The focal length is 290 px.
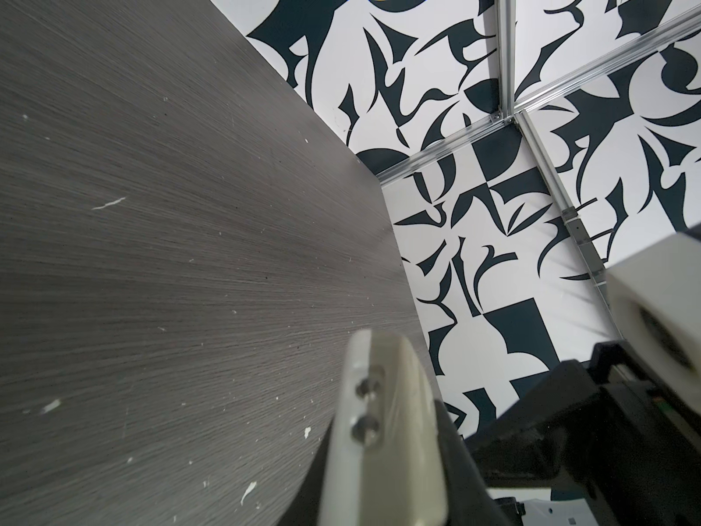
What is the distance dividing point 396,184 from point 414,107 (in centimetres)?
25.6

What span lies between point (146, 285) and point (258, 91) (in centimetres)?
33.1

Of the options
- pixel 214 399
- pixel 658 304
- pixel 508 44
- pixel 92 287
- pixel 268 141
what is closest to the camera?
pixel 658 304

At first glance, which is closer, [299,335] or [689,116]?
[299,335]

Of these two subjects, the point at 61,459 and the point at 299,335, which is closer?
the point at 61,459

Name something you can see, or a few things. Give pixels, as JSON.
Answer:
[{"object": "remote control", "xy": [394, 410]}]

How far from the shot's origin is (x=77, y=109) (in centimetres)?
22.2

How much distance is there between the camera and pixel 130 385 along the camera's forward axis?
19.7 centimetres

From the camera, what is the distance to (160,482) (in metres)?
0.194

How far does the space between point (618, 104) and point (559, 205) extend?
0.959 feet

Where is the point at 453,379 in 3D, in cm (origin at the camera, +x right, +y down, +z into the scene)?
(28.0, 29.2, 77.3)

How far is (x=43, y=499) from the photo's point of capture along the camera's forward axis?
0.157 meters

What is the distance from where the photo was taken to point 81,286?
19.3 centimetres

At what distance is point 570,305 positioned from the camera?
66.0 cm

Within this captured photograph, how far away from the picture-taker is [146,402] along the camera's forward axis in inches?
7.91

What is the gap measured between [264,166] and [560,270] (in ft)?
2.334

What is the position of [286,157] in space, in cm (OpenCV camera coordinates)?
(-9.2, -14.9, 44.9)

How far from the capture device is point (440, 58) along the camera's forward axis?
0.597 meters
